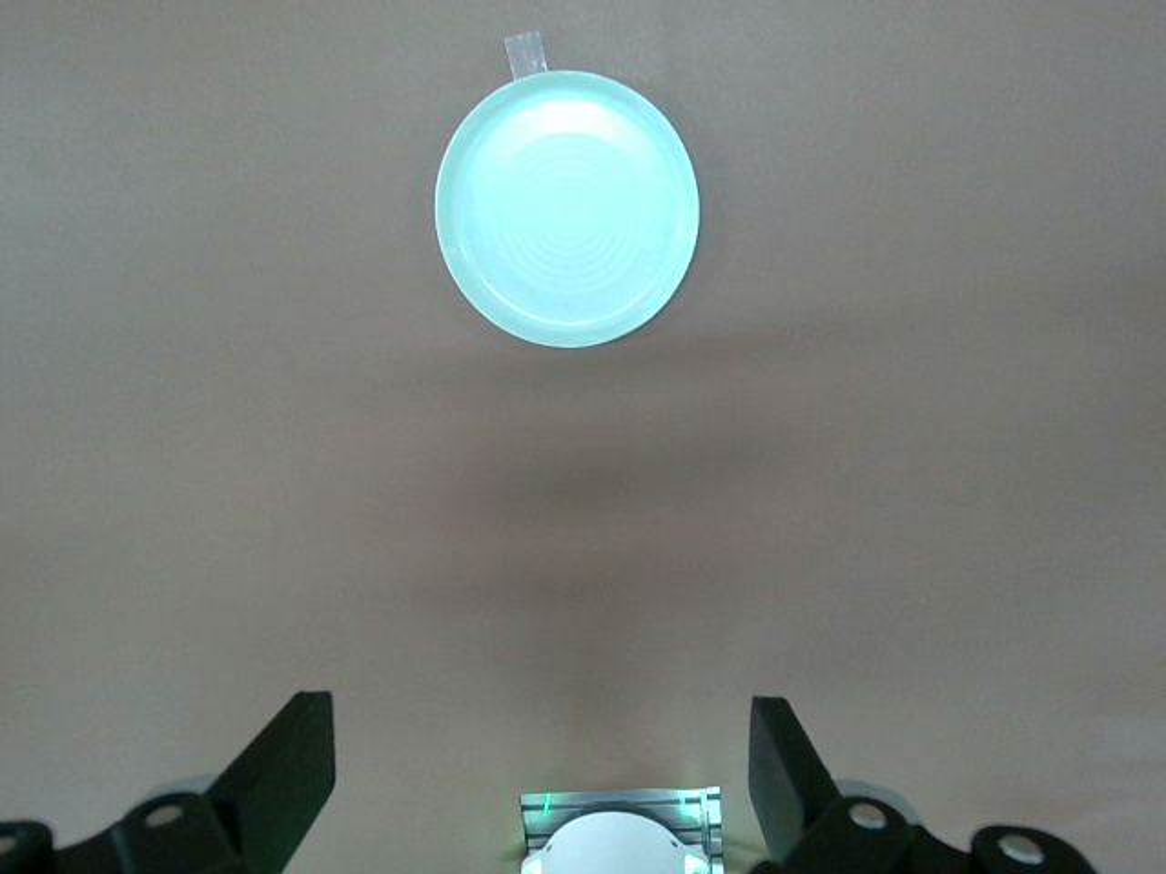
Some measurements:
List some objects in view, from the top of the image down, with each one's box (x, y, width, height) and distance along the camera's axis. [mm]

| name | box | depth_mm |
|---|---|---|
| clear tape piece | [505, 31, 42, 49] | 460 |
| light blue plate | [435, 71, 265, 277] | 491 |

